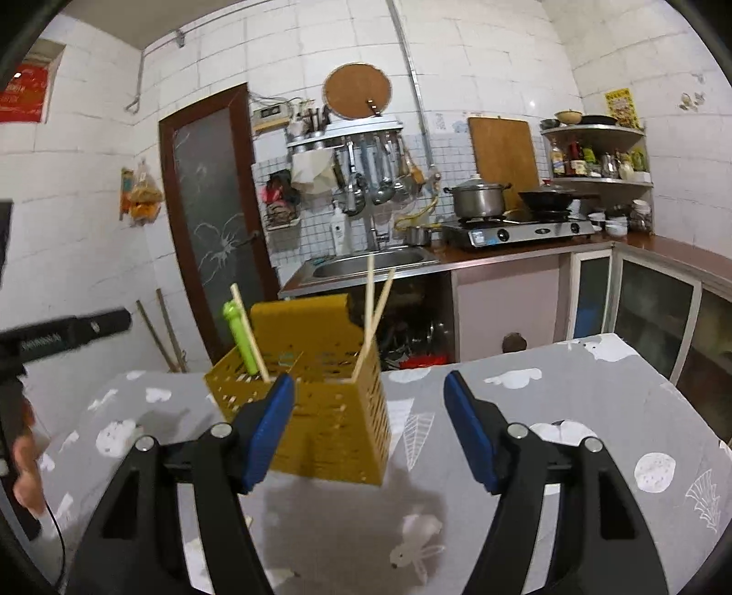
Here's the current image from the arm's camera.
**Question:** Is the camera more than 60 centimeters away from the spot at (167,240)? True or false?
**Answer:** True.

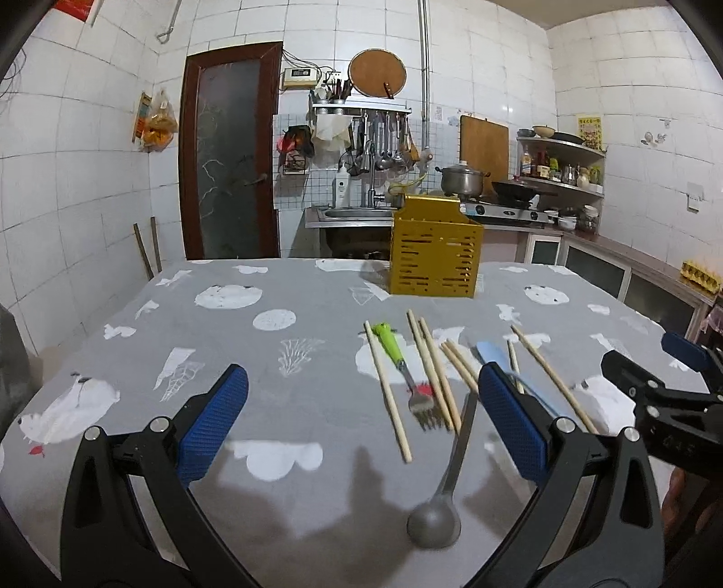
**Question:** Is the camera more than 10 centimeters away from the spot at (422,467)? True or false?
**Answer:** True.

